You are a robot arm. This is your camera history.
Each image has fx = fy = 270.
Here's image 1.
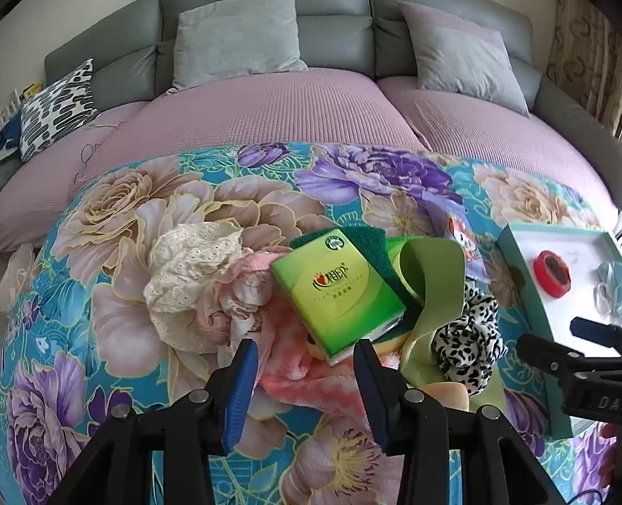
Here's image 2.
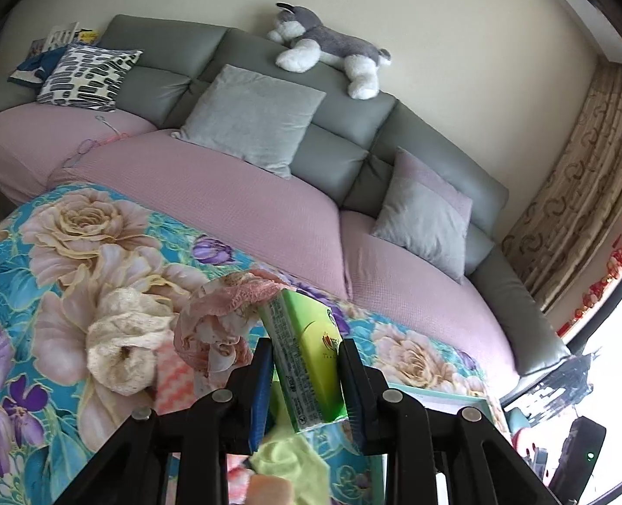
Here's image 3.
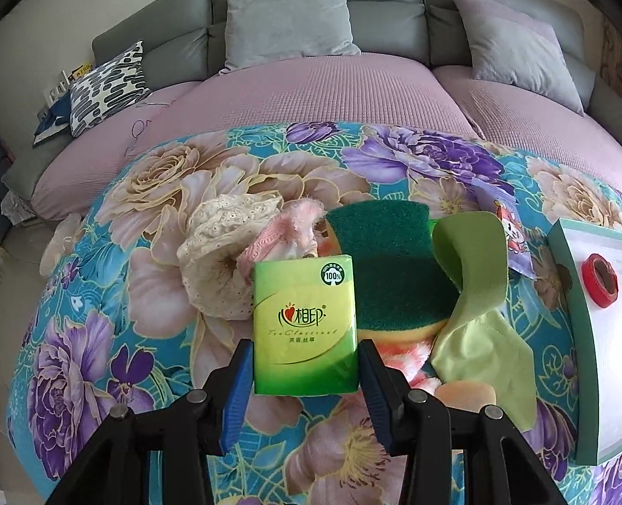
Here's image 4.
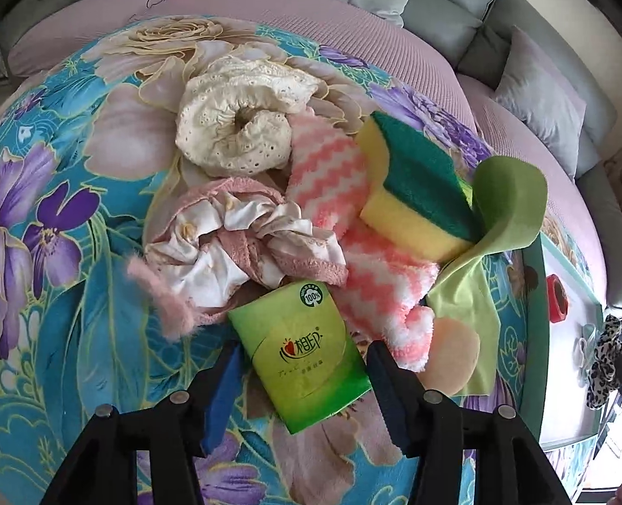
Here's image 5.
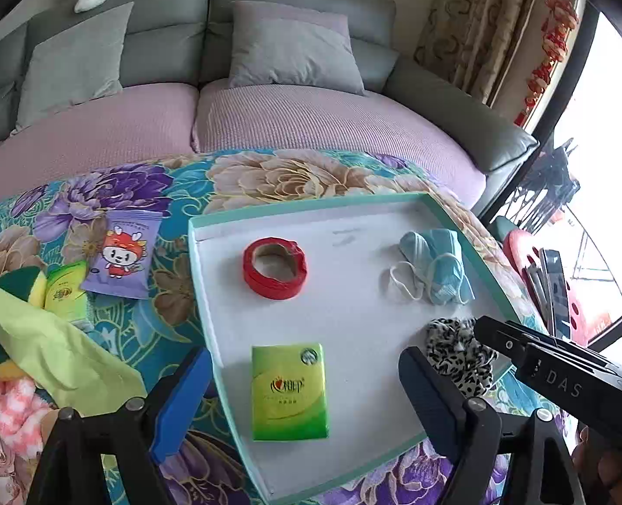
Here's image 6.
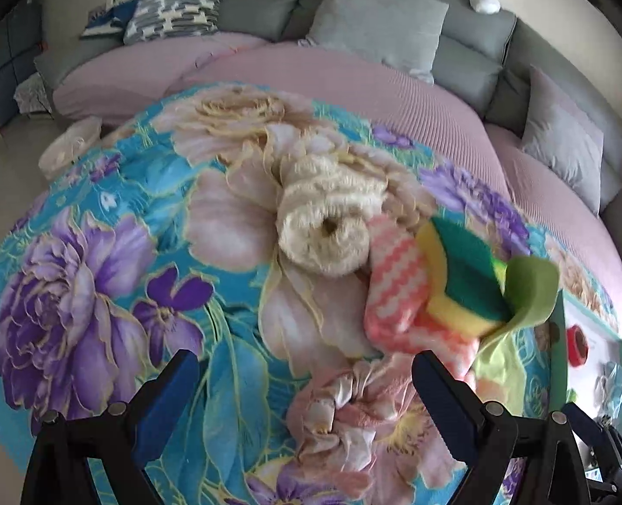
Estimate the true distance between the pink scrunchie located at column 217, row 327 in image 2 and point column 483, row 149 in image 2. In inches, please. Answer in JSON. {"estimate_in": 62.1}
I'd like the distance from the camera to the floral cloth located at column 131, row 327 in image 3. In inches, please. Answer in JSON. {"estimate_in": 7.8}
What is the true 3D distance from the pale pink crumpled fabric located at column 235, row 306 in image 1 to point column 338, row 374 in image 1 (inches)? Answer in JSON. {"estimate_in": 3.0}
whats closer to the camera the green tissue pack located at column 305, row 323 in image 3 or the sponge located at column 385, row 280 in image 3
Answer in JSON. {"estimate": "green tissue pack"}
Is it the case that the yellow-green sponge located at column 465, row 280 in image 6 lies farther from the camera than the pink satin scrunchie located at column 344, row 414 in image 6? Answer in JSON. {"estimate": true}
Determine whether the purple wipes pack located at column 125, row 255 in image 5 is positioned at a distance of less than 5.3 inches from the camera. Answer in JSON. {"estimate": false}
